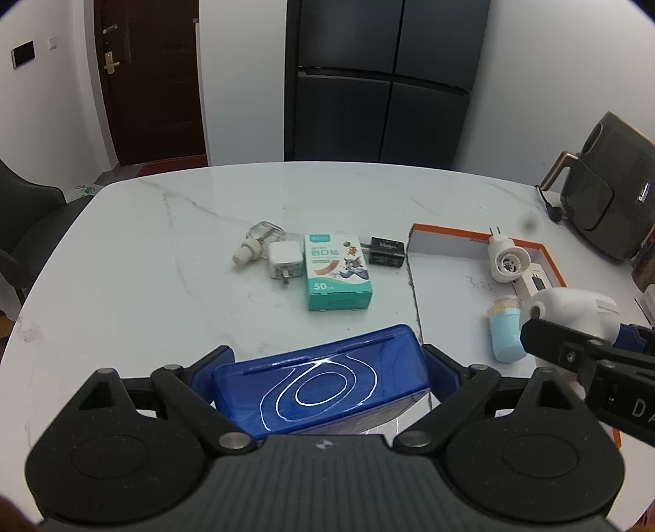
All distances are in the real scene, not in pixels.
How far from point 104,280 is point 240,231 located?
0.723ft

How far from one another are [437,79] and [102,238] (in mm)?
1393

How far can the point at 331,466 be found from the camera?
0.171ft

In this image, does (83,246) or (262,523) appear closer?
(262,523)

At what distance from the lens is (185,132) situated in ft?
6.182

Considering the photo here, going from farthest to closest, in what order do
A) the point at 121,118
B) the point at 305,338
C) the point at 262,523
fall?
the point at 121,118, the point at 305,338, the point at 262,523

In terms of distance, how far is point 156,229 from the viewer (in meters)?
0.431

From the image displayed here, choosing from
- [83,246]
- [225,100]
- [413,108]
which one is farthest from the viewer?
[413,108]

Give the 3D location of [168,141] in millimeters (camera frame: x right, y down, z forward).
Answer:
(-1209, -1053, 1907)

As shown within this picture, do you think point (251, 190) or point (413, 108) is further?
point (413, 108)

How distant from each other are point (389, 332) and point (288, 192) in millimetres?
434

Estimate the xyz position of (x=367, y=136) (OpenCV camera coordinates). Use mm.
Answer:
(179, -663, 1287)

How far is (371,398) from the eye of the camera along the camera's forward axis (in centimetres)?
10.4

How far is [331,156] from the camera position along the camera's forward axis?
4.435ft

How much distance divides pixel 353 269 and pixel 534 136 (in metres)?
1.081

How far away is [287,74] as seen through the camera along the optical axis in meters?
1.041

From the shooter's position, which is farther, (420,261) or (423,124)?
(423,124)

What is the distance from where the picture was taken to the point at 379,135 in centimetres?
128.9

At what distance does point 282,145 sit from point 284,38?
1.612ft

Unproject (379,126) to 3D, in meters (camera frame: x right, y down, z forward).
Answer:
(0.231, -0.702, 1.254)

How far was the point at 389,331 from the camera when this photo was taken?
0.125m

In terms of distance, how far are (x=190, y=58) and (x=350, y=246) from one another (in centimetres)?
203.2

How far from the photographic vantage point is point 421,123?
125.1 centimetres
